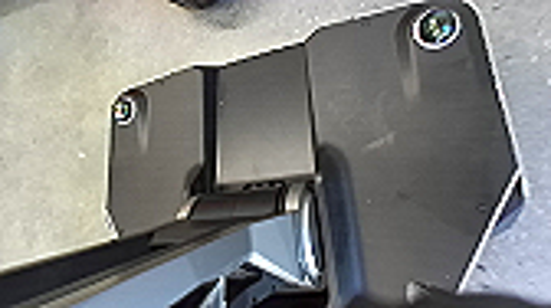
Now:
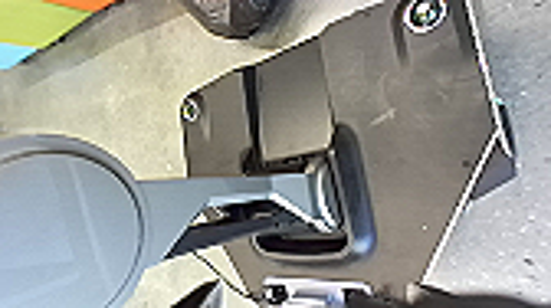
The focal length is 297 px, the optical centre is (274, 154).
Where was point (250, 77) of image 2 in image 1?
[211, 79]
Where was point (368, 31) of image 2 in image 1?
[368, 41]
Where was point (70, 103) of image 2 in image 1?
out of view
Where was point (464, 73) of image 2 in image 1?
[478, 102]
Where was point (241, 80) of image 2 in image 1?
[199, 80]
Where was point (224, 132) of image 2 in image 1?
[169, 142]
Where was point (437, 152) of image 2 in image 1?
[446, 189]
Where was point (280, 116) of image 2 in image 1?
[244, 130]
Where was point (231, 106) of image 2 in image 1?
[182, 110]
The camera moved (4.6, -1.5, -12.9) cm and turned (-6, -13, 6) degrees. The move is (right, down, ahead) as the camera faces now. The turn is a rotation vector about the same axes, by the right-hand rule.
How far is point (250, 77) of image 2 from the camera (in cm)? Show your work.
In image 1: (211, 79)
Lens distortion: small
With the camera's turn undone = (211, 79) rotated by (6, 13, -6) degrees = (269, 51)
Parallax in y = 51 - 77 = -26 px
Pixels from centre = 51 - 154 = -103 px
Depth = (focal length × move down - pixels from centre × move ahead) / parallax = (297 × (-1.5) - (-103) × (-12.9)) / (-26) = (-445.5 - 1328.7) / (-26) = -1774.2 / (-26) = 68.2 cm
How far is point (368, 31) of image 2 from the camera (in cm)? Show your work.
In image 1: (368, 41)
Lens distortion: small
With the camera's turn undone = (368, 41) rotated by (6, 13, -6) degrees = (440, -25)
Parallax in x = 440 - 368 = 72 px
Pixels from centre = 440 - 274 = 166 px
Depth = (focal length × move right - pixels from centre × move ahead) / parallax = (297 × 4.6 - 166 × (-12.9)) / 72 = (1366.2 - (-2141.4)) / 72 = 3507.6 / 72 = 48.7 cm
